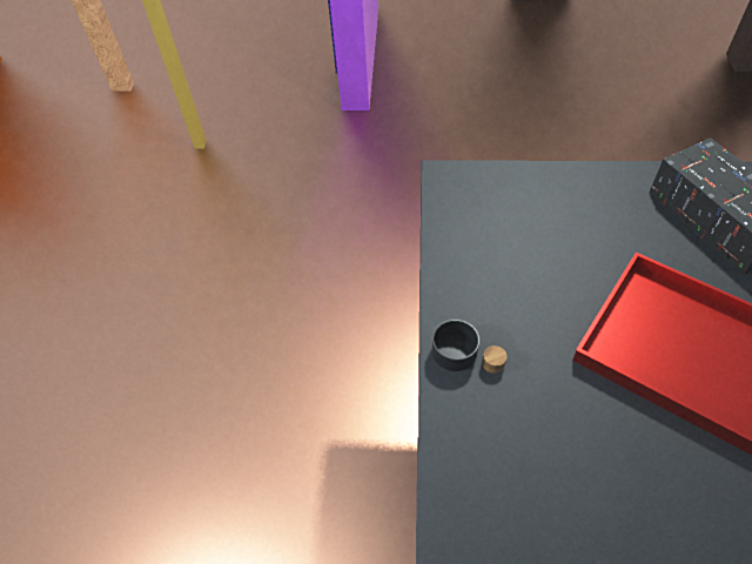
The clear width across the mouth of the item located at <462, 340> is 2.9 inches.
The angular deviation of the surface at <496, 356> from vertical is 90 degrees.
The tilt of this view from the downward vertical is 37 degrees.
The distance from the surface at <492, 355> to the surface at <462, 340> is 2.7 inches.
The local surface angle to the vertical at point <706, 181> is 90 degrees.
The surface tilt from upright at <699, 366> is 90 degrees.
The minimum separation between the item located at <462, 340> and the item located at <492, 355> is 0.4 inches.
